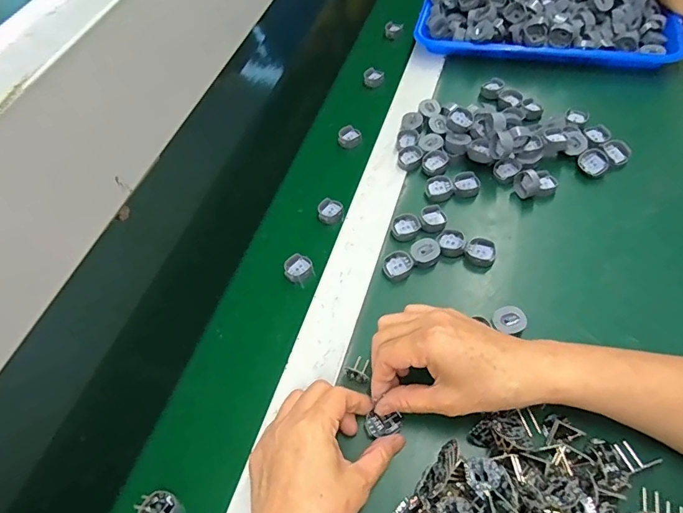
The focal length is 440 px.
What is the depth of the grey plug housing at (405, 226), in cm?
46.0
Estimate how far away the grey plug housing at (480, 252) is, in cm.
43.7
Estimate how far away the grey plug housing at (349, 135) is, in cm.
56.1
